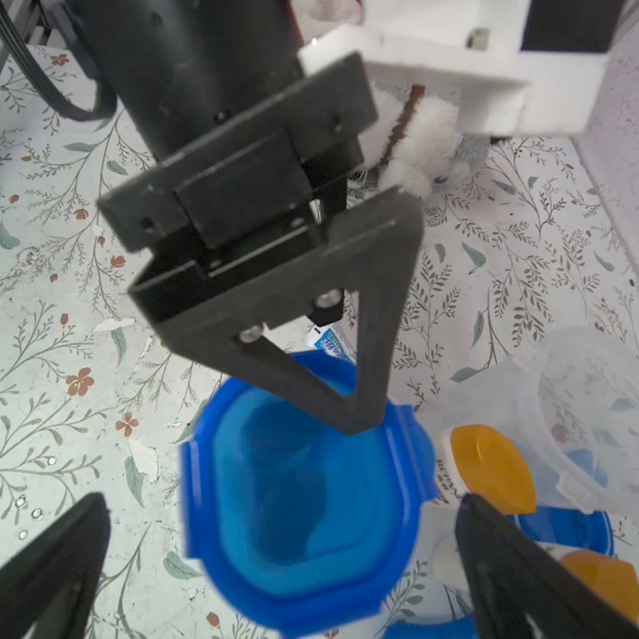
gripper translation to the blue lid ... Right by 0.6 centimeters; down by 3.4 centimeters; forward by 1.9 centimeters
